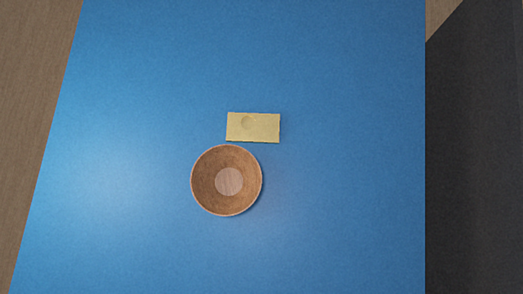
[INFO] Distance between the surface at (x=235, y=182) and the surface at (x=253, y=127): 13 centimetres
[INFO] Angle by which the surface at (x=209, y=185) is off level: 45 degrees
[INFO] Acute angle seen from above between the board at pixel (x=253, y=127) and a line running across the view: 3 degrees
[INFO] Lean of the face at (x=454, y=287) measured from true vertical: 0 degrees
